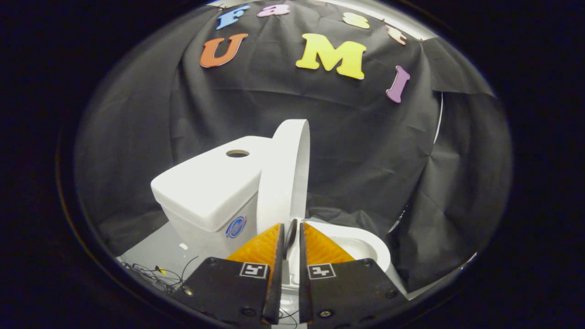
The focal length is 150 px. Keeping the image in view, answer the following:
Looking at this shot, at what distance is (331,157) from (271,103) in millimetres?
533

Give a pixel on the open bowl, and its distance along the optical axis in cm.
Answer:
(361,244), 47.0 cm

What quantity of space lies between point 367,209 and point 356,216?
0.12m

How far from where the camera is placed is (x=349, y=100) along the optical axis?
726mm

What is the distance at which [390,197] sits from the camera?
0.96 meters

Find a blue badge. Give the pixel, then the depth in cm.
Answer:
(236,227), 17.0 cm

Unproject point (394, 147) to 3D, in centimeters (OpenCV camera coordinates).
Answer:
(65.7, -14.6, 82.5)

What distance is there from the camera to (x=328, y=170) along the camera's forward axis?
3.208 feet

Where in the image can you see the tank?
(210,187)

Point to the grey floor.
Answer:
(155,253)

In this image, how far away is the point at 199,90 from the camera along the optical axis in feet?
2.13

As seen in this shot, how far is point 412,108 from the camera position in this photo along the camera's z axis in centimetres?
66.3

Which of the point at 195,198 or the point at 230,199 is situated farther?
the point at 230,199

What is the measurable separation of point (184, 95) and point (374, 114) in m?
1.26

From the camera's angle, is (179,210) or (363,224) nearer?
(179,210)

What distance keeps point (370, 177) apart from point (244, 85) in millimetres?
1076

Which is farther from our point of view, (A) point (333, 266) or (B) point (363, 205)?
(B) point (363, 205)

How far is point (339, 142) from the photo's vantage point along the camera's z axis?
872 mm

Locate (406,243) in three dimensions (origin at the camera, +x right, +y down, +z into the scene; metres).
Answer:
(0.856, 0.690, 0.728)

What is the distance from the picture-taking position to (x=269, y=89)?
69.9 cm

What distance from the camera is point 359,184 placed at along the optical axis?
1.00 metres
